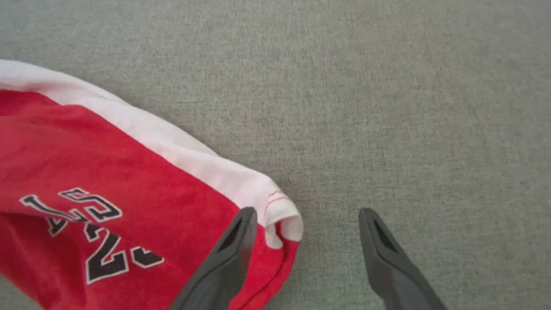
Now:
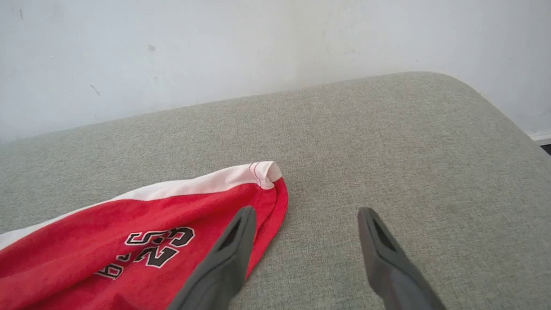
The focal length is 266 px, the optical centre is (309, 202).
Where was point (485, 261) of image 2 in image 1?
[537, 117]
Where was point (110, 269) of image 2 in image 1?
moved
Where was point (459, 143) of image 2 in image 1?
[533, 4]
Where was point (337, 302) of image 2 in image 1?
[381, 130]
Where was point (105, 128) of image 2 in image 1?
out of view
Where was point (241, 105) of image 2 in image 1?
out of view
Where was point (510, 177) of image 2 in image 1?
out of view
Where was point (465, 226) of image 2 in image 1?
[523, 83]
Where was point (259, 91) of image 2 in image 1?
out of view
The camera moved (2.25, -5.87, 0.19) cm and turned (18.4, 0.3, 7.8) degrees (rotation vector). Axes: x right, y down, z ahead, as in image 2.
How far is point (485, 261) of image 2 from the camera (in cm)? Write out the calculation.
Same point in image 1: (537, 117)
Lens distortion: too large to triangulate
Depth by eye ≈ 17.9 cm
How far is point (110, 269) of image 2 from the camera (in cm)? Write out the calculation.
Same point in image 1: it moved, so can't triangulate
Depth by eye ≈ 17.5 cm
